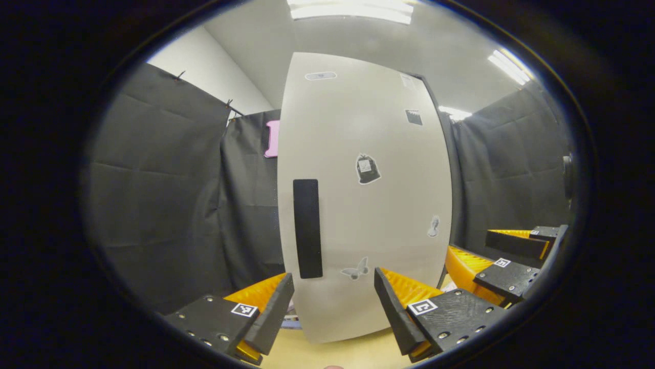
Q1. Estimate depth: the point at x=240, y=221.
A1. Around 912 mm.

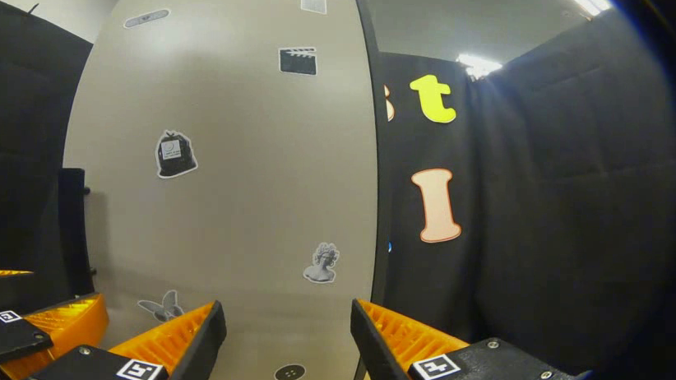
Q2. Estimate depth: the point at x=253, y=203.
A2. Around 238 mm.

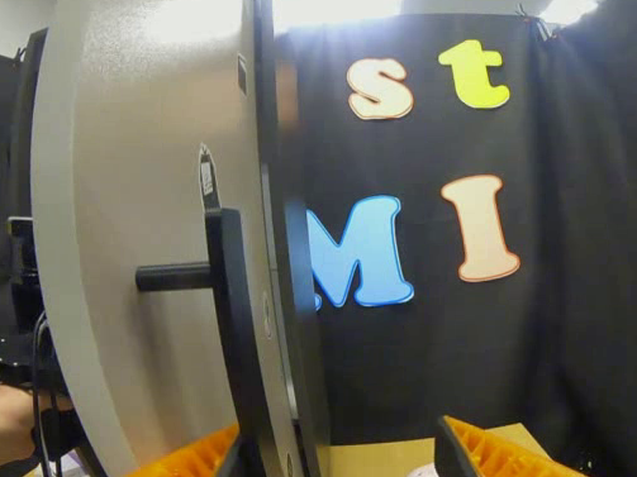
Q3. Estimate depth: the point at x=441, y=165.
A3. Around 1039 mm.

